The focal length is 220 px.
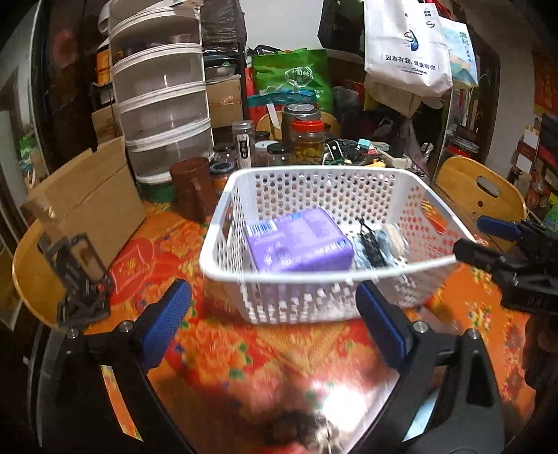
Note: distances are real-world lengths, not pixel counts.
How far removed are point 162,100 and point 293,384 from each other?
1.751 ft

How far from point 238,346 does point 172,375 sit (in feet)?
0.311

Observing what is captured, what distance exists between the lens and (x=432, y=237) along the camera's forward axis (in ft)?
0.822

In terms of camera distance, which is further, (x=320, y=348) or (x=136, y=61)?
(x=136, y=61)

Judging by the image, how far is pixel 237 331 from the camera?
24.4 cm

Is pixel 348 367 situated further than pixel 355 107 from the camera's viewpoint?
No

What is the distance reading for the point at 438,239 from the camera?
0.768ft

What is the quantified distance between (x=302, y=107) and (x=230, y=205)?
397 mm

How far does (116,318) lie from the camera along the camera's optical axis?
241mm

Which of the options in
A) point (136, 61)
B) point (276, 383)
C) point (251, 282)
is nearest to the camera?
point (251, 282)

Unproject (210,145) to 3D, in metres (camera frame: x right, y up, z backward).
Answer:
(-0.165, 0.196, -0.520)

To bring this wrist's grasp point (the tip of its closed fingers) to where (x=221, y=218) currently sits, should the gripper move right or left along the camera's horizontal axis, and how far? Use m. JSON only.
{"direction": "left", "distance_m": 0.057}

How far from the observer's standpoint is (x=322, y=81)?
0.853m

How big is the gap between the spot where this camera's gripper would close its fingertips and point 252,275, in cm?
3.8

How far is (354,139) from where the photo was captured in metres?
1.029

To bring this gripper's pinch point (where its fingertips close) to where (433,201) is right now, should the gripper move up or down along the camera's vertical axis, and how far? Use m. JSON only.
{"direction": "up", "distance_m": 0.063}

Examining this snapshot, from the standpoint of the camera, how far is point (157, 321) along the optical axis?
7.4cm

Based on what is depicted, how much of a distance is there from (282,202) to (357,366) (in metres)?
0.271

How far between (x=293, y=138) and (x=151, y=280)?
0.451 metres

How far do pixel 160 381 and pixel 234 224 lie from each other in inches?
9.20

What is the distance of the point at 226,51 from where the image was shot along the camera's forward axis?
26.57 inches

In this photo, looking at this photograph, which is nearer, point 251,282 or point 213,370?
point 251,282

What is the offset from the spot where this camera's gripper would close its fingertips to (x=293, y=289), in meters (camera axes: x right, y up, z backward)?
(0.017, -0.023, -0.043)

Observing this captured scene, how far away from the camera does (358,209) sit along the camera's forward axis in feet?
1.193

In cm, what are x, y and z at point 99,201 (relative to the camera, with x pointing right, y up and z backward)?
(-31.5, 3.5, -29.4)

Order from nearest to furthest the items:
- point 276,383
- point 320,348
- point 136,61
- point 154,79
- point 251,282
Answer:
point 251,282 < point 276,383 < point 320,348 < point 136,61 < point 154,79

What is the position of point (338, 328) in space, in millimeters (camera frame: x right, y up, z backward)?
(83, -137, -239)
